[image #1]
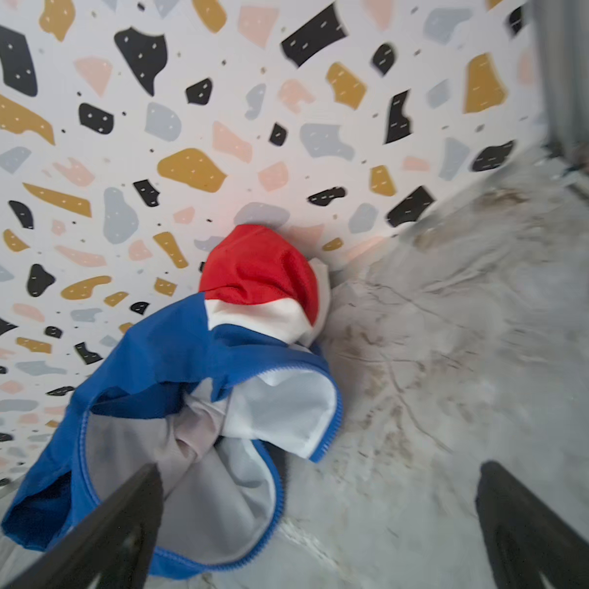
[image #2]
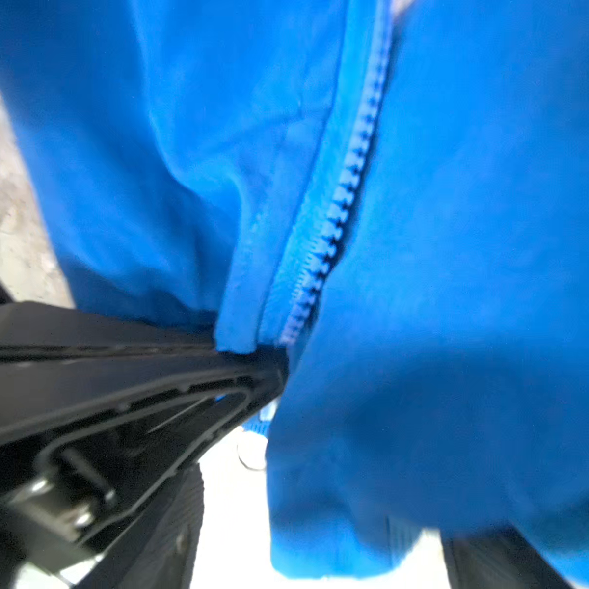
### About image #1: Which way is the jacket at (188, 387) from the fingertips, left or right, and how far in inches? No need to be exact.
Left 5 in.

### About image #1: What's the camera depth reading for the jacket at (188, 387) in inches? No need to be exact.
12 in.

